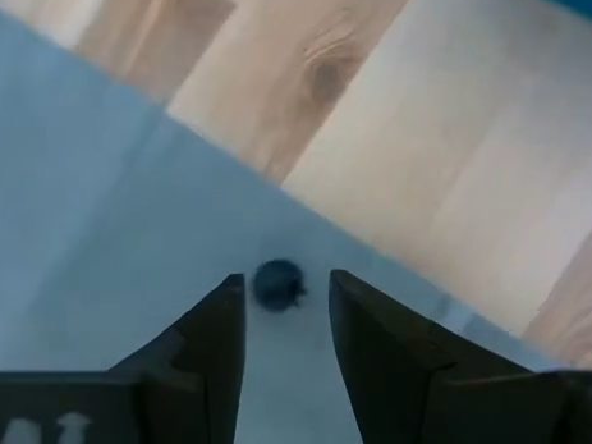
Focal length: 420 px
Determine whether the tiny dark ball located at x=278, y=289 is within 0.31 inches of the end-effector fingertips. No.
